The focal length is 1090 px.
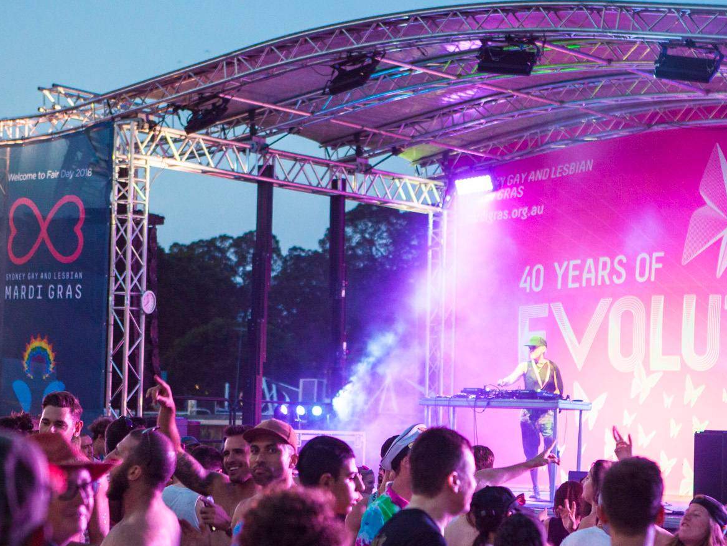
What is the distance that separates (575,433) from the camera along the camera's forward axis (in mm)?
16296

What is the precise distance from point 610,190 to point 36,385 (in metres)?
8.77

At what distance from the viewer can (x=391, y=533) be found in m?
3.36

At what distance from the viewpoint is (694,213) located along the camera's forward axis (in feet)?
49.7

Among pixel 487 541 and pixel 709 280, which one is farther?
pixel 709 280

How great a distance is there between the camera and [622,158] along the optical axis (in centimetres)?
1608

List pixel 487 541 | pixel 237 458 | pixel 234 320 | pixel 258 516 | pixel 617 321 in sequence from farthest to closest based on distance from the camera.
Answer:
pixel 234 320
pixel 617 321
pixel 237 458
pixel 487 541
pixel 258 516

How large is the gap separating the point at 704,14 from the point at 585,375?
6.63m

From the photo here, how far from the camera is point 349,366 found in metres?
29.8

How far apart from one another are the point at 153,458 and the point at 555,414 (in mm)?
8889

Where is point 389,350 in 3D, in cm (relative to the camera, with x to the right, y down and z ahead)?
(51, 152, 2135)

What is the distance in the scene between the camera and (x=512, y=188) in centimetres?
1754

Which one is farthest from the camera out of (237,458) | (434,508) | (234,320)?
(234,320)

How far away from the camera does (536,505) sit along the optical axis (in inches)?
465

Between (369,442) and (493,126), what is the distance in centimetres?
593

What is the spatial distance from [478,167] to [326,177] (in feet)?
8.26

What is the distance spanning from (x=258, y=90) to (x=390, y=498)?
37.3ft

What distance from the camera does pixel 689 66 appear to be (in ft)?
36.9

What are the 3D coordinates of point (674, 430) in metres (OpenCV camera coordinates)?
(4.25, 2.15, 14.95)

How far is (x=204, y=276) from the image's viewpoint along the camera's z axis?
40.5 metres

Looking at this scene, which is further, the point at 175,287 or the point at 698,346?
the point at 175,287

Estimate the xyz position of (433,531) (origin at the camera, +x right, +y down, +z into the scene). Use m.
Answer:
(0.21, 0.78, 3.30)

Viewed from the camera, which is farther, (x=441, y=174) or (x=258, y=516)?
(x=441, y=174)
